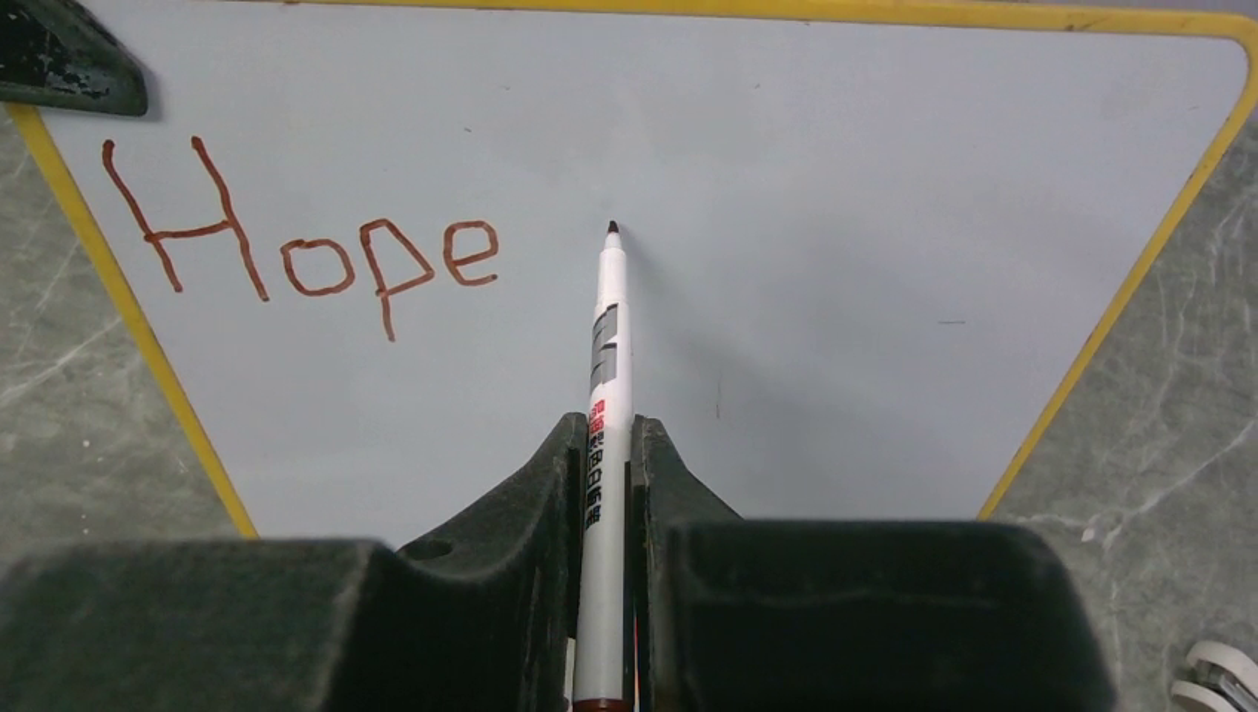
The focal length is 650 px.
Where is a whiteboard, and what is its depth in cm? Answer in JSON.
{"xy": [893, 192], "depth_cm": 20.5}
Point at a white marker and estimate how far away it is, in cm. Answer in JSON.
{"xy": [604, 681], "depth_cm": 9.5}
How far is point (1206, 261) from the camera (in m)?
0.48
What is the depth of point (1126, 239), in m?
0.23
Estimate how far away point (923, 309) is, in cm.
23.7
